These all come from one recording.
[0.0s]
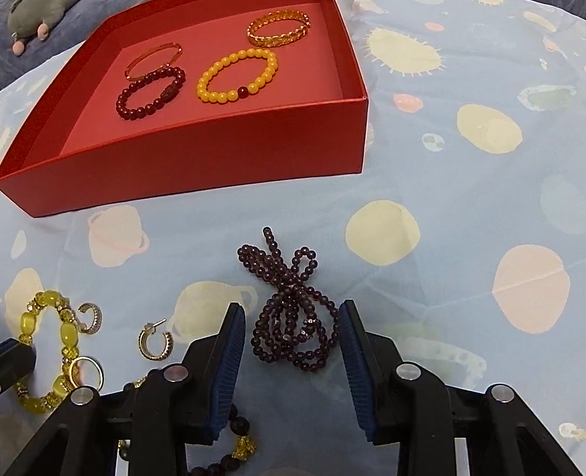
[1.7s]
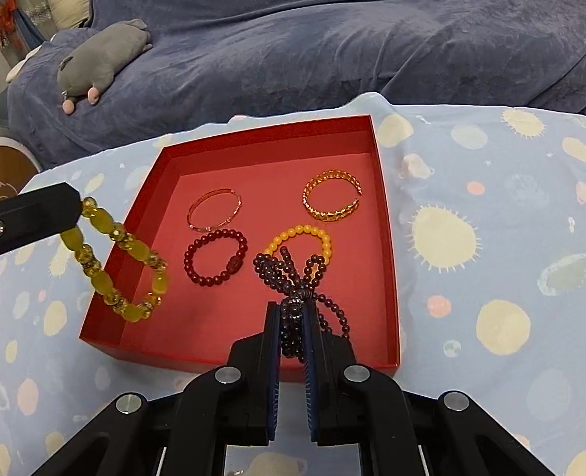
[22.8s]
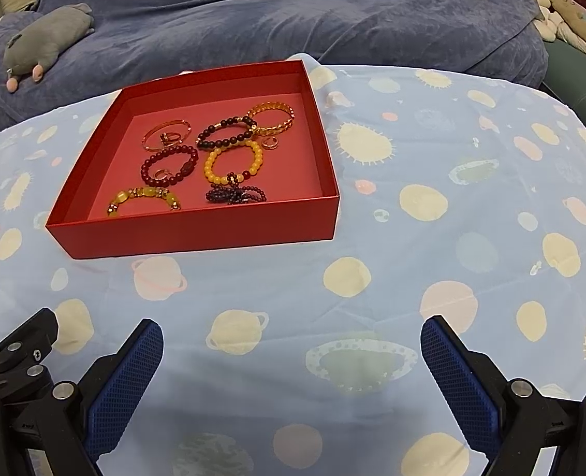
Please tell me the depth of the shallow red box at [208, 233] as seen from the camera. 232 millimetres
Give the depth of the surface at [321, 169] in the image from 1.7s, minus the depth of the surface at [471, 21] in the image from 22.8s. -430 millimetres
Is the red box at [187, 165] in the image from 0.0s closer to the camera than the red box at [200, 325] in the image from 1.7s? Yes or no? yes
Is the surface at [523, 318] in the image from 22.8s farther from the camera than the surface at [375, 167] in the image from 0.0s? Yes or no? yes
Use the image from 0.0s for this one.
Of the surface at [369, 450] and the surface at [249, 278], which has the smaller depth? the surface at [369, 450]
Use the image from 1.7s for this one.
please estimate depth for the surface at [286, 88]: 760 millimetres
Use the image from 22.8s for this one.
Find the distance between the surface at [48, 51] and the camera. 706 millimetres
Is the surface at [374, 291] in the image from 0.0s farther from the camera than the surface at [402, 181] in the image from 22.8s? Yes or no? no
